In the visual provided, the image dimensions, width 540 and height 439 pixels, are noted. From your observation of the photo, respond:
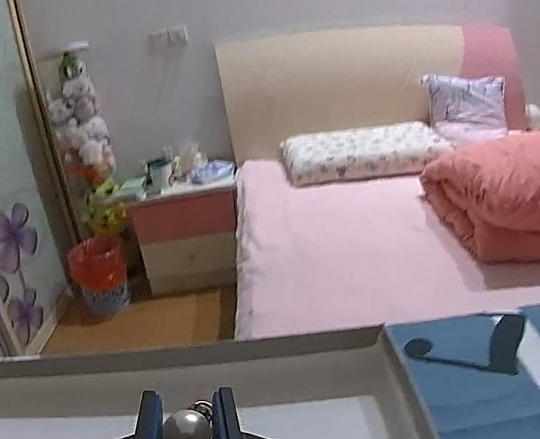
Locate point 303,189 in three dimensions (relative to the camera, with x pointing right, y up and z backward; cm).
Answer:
(12.3, 11.2, -167.1)

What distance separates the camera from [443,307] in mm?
894

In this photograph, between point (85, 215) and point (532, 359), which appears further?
point (85, 215)

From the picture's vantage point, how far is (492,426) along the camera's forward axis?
8.70 inches

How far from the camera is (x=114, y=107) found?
2060mm

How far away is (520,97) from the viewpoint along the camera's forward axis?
6.566 ft

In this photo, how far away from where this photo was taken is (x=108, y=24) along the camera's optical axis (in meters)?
1.939

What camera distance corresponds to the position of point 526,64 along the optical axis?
6.715 feet

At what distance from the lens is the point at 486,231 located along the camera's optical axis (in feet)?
3.383

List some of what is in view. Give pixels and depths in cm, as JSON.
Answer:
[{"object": "single grey pearl pendant", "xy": [186, 433], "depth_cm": 10.9}]

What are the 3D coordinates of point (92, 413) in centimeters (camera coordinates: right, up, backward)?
(-11.3, -12.5, -26.3)

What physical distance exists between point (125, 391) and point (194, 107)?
1938 mm

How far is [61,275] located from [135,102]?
899 mm

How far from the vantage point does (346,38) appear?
195.9 cm

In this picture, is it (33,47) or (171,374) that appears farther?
(33,47)

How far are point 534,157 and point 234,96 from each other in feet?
4.406

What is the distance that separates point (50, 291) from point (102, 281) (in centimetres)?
28.0

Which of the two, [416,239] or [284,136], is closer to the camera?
[416,239]
